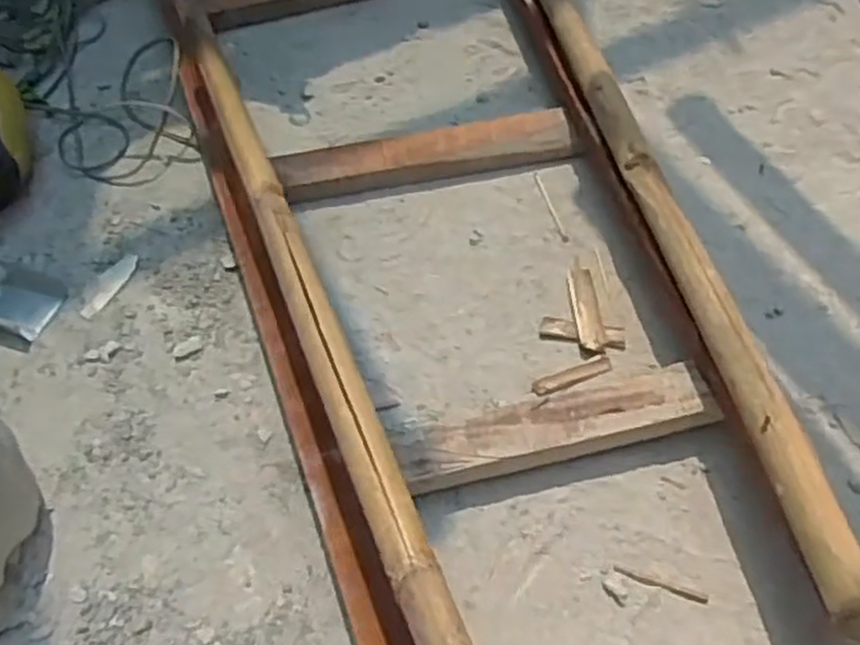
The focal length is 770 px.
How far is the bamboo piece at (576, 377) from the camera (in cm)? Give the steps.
Edges: (531, 391), (610, 361)
Real span ≈ 9.3 cm
Apparent span = √((610 - 531)² + (391 - 361)²) = 85 px
Distance = focal length · real span / apparent span = 770 · 9.3 / 85 = 84.2 cm
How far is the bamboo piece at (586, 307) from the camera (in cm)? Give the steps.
Edges: (576, 261), (595, 352)
Real span ≈ 10.8 cm
Apparent span = √((595 - 576)² + (352 - 261)²) = 93 px
Distance = focal length · real span / apparent span = 770 · 10.8 / 93 = 89.4 cm
